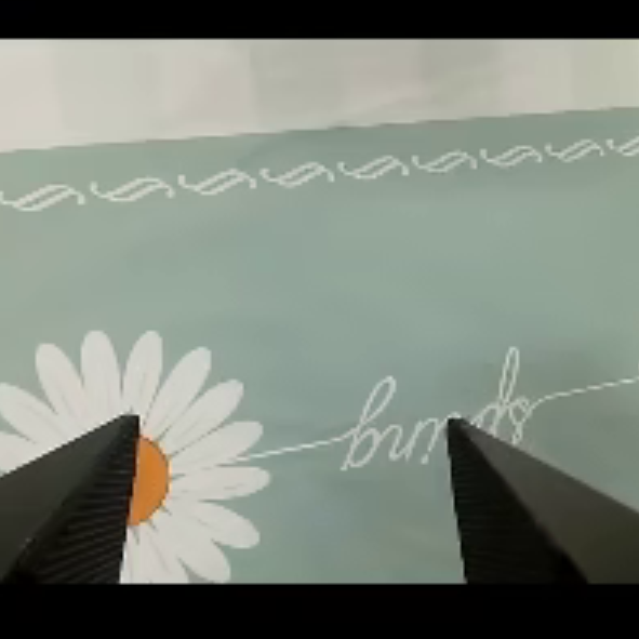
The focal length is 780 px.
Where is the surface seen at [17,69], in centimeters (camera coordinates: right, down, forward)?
(-11.5, -9.5, 29.5)

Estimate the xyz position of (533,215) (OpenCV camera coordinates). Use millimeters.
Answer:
(102, -49, 373)

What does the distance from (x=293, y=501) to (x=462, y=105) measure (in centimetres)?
19.4

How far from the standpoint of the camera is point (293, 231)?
1.092 ft

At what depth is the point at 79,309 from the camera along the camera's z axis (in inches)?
11.97

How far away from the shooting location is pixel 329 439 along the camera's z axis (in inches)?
13.38

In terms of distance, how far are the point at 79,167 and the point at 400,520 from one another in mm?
205

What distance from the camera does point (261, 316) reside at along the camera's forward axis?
0.33 m

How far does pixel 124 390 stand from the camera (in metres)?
0.31

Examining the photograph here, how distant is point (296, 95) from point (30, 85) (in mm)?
107

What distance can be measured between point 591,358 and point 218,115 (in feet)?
0.70

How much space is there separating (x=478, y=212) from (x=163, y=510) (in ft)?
0.63

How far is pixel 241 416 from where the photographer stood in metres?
0.33

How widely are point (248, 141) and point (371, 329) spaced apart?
0.318 ft

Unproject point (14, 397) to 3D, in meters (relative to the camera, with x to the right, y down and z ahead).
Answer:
(-0.117, 0.030, 0.296)

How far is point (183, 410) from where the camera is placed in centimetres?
31.8

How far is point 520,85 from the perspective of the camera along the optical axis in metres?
0.37

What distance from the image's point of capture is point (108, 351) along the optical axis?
308 mm
